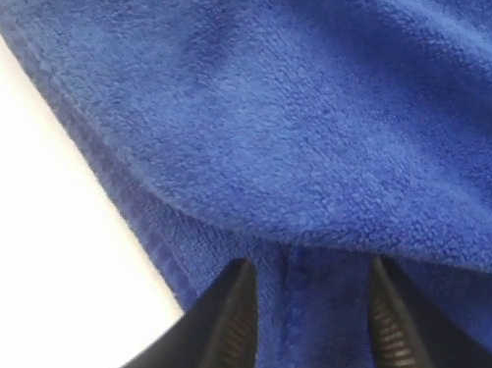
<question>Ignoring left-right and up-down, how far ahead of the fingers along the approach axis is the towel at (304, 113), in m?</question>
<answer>0.011 m</answer>
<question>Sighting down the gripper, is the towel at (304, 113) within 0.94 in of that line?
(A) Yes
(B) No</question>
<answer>B</answer>
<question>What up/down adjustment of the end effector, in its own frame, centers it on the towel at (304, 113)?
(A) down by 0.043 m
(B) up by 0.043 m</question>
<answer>B</answer>
